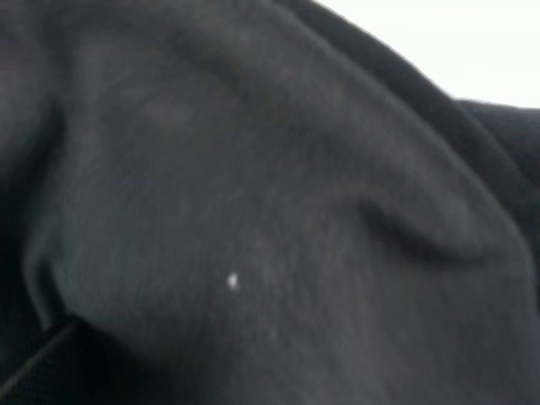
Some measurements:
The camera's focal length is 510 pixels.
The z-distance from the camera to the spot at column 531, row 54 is 11.6 centimeters.
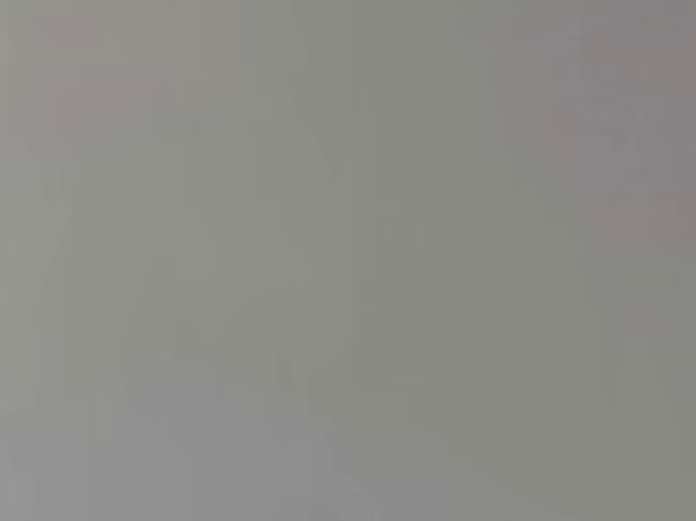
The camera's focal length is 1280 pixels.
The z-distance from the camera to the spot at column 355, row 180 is 55.3 centimeters.
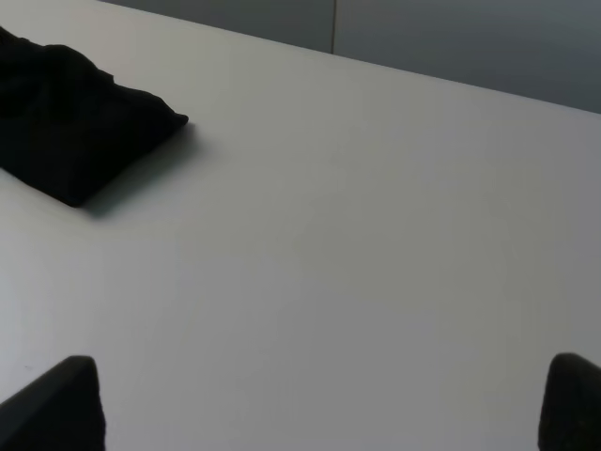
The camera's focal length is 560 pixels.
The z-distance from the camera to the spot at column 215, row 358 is 41.1 centimeters.
